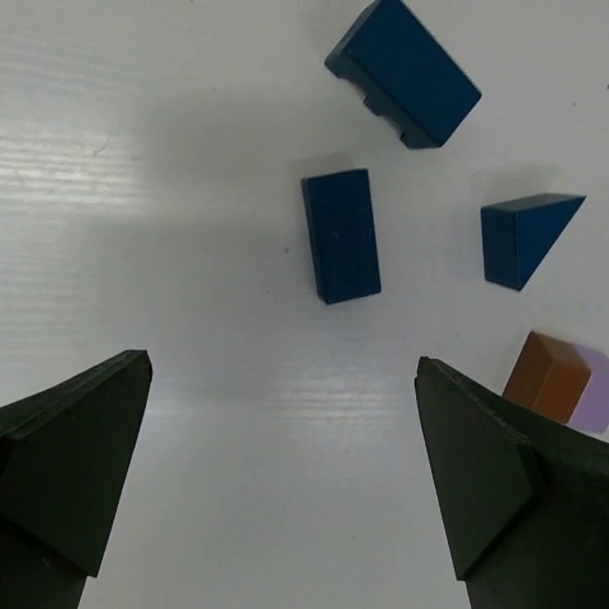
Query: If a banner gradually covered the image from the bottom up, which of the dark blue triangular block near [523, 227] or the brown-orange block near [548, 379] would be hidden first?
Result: The brown-orange block.
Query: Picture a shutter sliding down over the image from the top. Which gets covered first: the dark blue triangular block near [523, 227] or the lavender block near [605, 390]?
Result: The dark blue triangular block.
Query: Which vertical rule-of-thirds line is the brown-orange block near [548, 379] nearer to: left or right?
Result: Right.
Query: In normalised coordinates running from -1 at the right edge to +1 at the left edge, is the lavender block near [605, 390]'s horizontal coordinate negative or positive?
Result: Negative.
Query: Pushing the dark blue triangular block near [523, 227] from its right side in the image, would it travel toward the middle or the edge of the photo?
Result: The middle.
